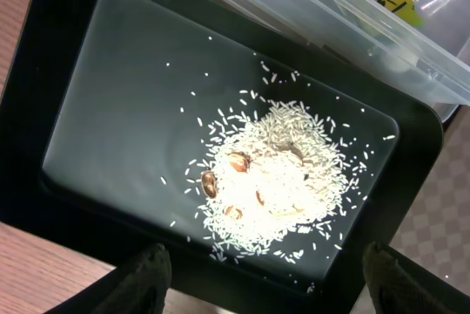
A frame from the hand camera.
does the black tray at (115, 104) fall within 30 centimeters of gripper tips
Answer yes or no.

yes

